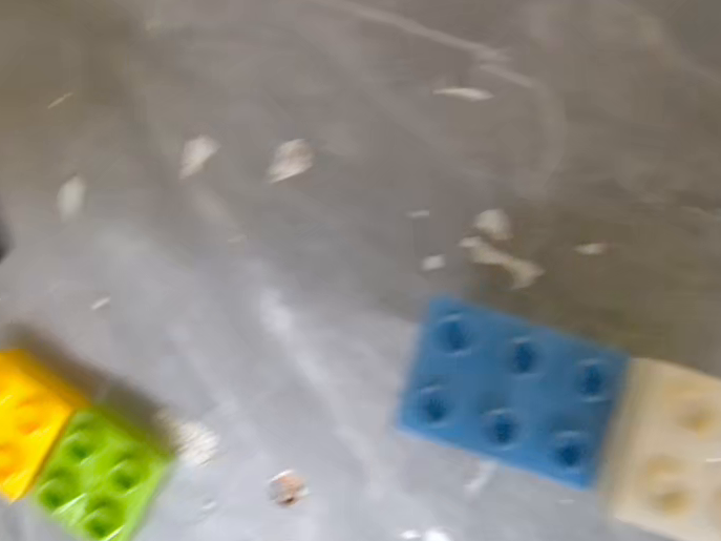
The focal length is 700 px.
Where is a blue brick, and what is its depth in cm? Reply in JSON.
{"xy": [515, 390], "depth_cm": 16.8}
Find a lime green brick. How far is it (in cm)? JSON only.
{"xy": [102, 473], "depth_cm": 21.6}
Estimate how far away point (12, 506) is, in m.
0.239
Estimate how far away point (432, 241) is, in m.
0.223
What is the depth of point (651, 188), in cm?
21.7
